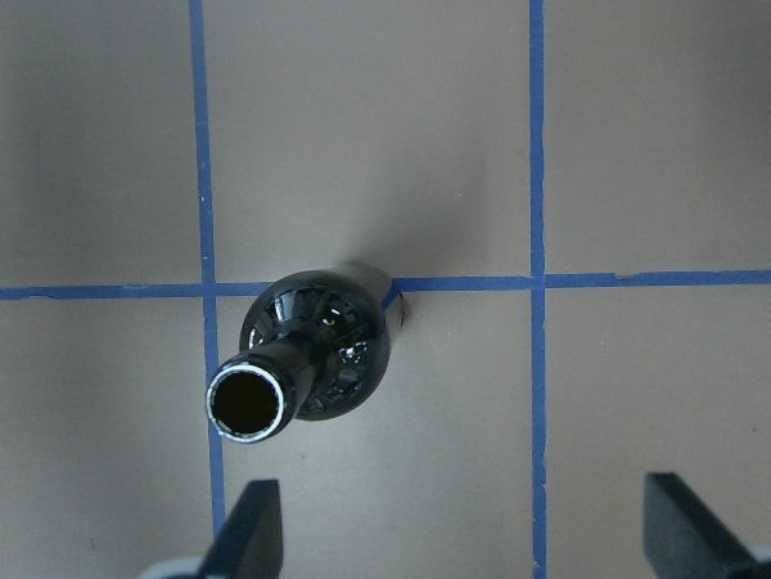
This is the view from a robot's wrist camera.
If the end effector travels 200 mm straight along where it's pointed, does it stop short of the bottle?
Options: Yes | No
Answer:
No
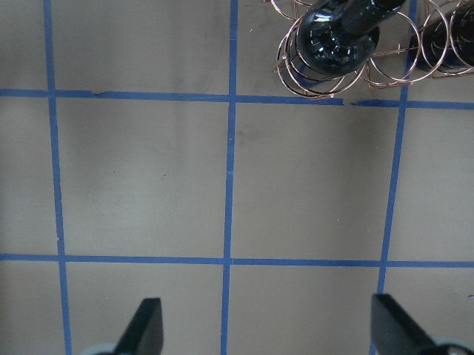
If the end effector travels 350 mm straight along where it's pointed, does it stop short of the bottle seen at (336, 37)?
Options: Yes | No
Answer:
No
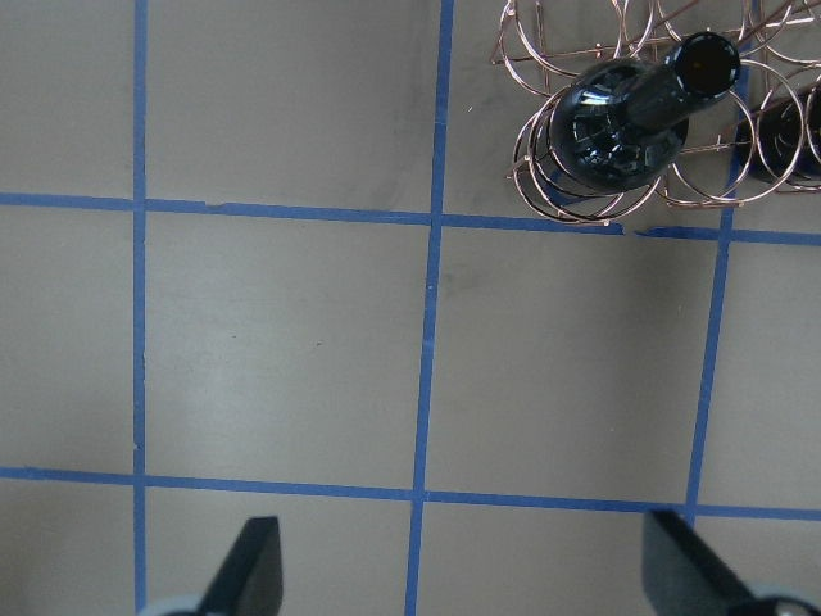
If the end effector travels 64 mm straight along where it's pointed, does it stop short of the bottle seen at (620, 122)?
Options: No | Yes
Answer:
Yes
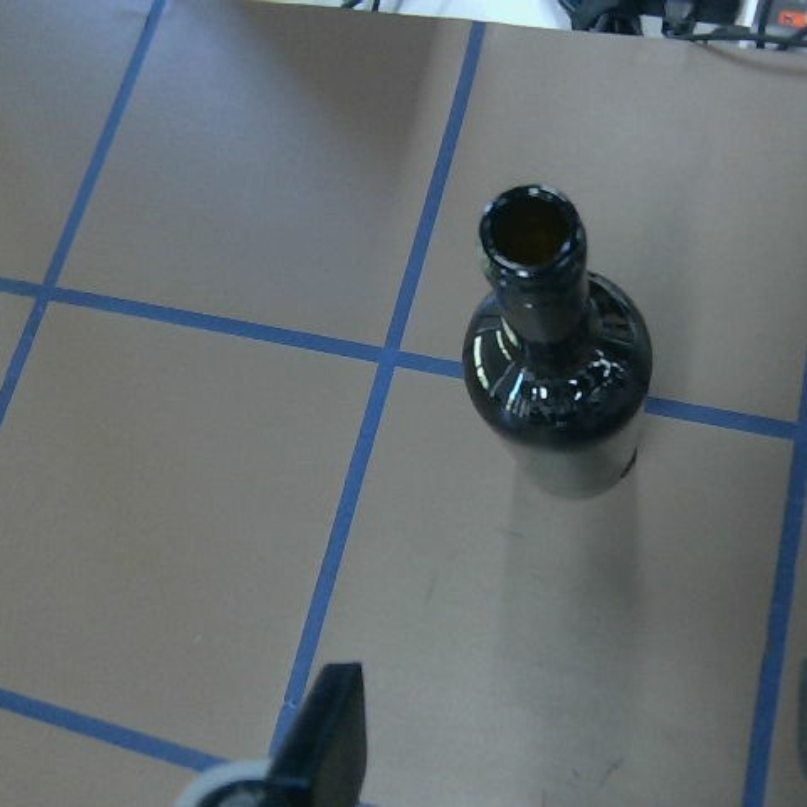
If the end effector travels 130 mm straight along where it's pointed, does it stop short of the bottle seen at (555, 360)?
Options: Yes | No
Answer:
No
